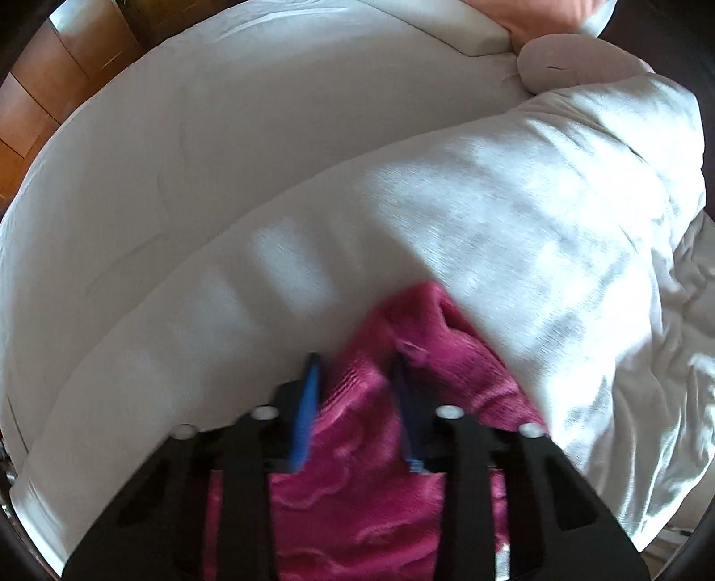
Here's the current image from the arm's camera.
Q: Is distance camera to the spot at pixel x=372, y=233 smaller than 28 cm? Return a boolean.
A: True
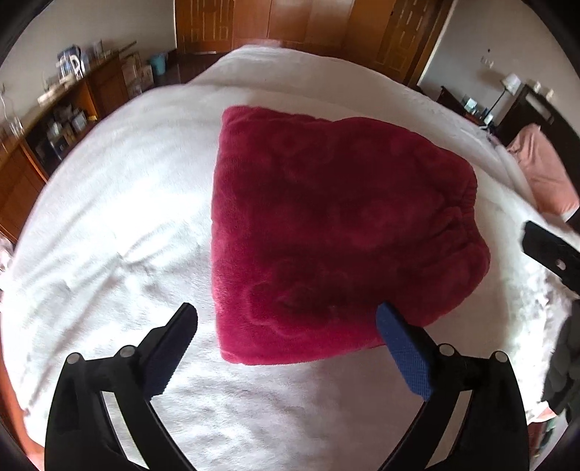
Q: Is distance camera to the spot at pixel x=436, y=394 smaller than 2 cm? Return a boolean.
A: False
